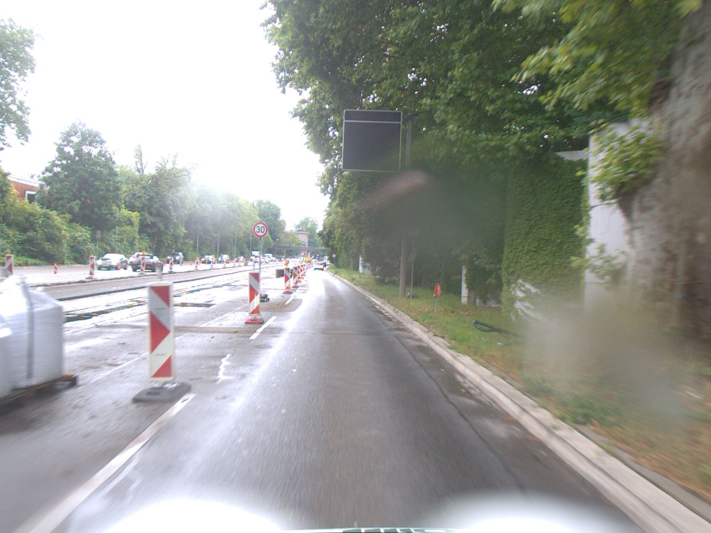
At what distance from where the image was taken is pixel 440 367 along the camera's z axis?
420 inches

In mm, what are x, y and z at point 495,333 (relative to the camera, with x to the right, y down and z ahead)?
(2753, 1255, 14054)

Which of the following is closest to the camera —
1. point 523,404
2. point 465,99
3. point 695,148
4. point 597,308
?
point 523,404

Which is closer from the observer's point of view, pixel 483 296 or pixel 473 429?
pixel 473 429

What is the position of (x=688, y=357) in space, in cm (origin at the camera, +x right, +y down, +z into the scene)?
(386, 100, 829)

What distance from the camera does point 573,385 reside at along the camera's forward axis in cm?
727

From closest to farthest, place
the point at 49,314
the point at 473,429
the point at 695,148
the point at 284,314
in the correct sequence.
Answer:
the point at 473,429, the point at 49,314, the point at 695,148, the point at 284,314

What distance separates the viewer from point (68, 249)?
69.2 m

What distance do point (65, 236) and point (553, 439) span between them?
65.0 m

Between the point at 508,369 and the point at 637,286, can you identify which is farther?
the point at 508,369

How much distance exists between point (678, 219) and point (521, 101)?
10.1 meters

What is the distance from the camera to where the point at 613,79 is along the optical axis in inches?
390

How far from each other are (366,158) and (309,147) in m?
9.05

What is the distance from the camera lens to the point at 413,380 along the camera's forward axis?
9.74 m

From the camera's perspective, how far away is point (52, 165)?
7543 cm

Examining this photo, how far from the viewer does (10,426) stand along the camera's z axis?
6585 mm

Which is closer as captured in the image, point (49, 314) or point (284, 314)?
point (49, 314)

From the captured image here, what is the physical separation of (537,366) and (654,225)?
2237 millimetres

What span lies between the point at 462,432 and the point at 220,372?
14.6ft

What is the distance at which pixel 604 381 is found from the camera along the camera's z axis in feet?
25.8

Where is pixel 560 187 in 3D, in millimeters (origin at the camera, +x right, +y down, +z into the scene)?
(5007, -1832, 17465)

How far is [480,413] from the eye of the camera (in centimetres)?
738

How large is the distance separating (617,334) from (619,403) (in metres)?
2.46
